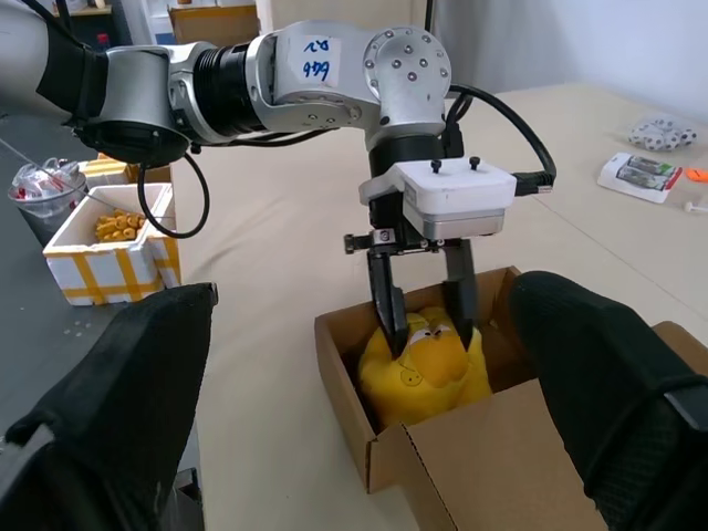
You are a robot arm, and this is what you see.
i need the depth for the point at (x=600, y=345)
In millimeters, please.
approximately 68 mm
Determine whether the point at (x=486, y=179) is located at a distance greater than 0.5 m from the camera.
no
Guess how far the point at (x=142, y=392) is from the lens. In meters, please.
approximately 0.064 m
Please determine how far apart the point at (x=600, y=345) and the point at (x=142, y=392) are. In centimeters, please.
approximately 7.1 cm
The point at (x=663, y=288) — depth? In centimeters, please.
approximately 39.0 cm
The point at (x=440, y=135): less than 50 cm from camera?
yes
